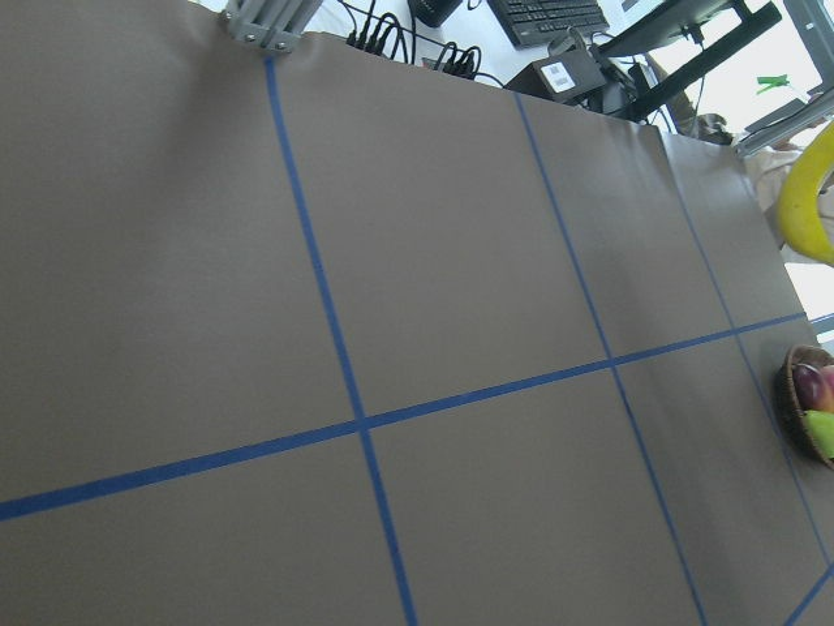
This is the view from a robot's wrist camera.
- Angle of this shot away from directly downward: 44°
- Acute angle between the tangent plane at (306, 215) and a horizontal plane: 0°
